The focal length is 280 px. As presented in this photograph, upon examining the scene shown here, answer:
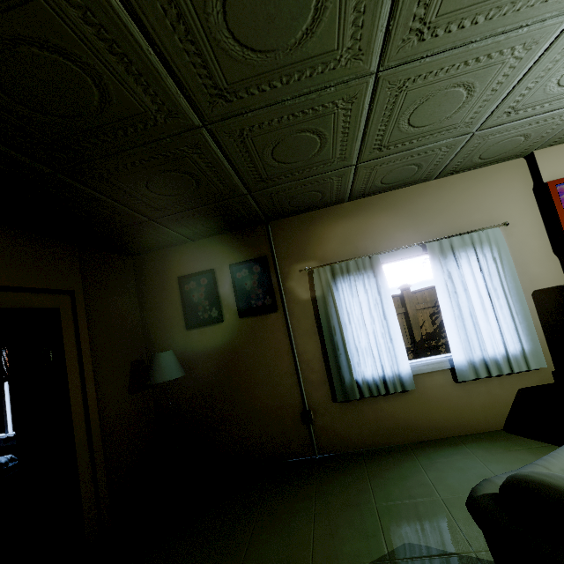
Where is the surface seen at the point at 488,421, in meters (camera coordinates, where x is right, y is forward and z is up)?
(2.19, 2.98, -1.48)

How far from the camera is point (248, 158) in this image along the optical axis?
2066 millimetres

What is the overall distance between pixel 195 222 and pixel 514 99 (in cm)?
288

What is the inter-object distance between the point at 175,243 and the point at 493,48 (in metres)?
3.34

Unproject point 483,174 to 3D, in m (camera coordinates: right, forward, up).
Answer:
(2.29, 3.21, 1.22)

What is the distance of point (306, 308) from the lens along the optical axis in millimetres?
3369

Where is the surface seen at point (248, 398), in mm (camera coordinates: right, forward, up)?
(-396, 3377, -1398)

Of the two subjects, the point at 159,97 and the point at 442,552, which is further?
the point at 442,552

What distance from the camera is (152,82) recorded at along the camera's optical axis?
1306 mm

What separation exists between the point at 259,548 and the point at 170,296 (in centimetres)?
269

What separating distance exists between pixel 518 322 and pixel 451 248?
102 cm

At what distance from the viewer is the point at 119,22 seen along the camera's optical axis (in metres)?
1.04

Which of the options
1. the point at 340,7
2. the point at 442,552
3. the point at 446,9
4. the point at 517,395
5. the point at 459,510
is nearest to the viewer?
the point at 340,7

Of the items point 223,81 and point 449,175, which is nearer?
point 223,81

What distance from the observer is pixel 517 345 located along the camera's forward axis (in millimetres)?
2965

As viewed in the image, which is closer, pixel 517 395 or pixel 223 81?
pixel 223 81

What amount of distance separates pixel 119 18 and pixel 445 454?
3819 mm

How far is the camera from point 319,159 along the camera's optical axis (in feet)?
7.55

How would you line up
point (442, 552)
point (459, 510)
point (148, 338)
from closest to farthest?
point (442, 552), point (459, 510), point (148, 338)

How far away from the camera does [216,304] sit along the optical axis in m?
3.53

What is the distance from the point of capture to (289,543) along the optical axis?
207 cm

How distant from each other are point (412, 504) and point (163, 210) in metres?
3.21

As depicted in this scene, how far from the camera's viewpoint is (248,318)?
3.46 metres
